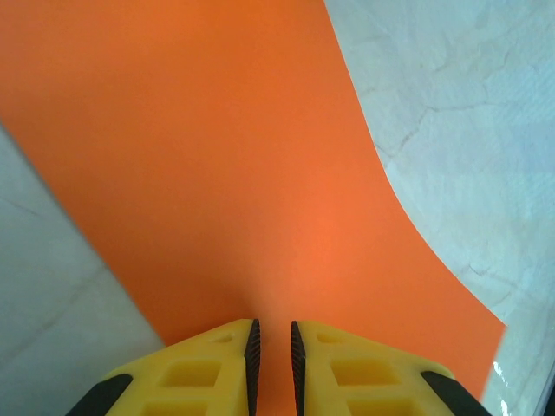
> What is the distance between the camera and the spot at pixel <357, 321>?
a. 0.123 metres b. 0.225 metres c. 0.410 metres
a. 0.123 metres
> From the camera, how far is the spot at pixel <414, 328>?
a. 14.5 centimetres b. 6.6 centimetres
a. 14.5 centimetres
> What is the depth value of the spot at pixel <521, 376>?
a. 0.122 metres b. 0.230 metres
b. 0.230 metres
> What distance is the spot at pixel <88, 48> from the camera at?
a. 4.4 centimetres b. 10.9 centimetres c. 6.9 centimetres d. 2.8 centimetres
c. 6.9 centimetres
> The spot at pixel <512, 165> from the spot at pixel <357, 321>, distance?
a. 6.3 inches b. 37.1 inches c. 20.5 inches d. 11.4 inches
a. 6.3 inches
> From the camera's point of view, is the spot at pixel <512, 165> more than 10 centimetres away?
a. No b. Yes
b. Yes
